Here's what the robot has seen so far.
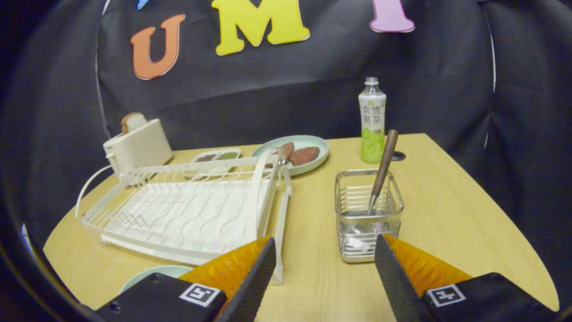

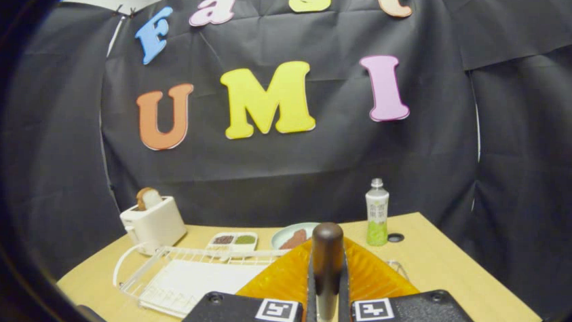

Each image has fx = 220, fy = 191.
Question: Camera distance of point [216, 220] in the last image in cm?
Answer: I'd say 87.5 centimetres.

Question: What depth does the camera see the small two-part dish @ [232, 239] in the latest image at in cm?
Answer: Somewhere near 65.9 centimetres.

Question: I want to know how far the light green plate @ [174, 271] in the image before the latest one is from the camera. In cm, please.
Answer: That's 23.4 centimetres.

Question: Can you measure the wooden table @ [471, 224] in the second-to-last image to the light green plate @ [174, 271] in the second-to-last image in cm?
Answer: Around 44.7 centimetres, point to point.

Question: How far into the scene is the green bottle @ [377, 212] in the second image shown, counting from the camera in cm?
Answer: It's about 51.1 centimetres away.

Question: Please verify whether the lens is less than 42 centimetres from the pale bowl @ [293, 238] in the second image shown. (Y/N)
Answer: N

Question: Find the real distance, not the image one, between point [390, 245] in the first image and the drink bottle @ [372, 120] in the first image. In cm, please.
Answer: About 37.1 centimetres apart.

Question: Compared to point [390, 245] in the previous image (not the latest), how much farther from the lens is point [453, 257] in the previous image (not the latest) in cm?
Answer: Something like 7.8 centimetres.

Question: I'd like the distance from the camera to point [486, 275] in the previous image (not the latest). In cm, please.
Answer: Estimated at 5.1 centimetres.

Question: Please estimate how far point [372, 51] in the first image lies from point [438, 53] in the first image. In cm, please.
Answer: They're about 25.3 centimetres apart.

